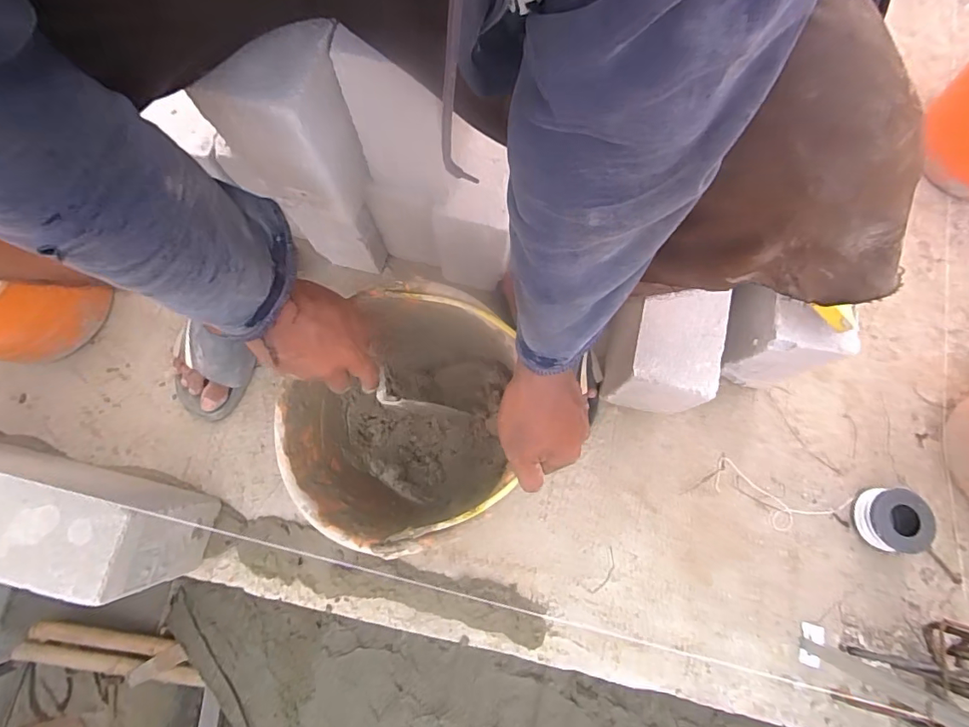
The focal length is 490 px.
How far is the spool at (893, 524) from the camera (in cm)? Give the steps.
Endpoints: (851, 520), (935, 520)
Physical size ≈ 12.0 cm
Size in pixels = 935 − 851 = 84 px
Depth = focal length × physical size / size in pixels = 490 × 12.0 / 84 = 70.0 cm
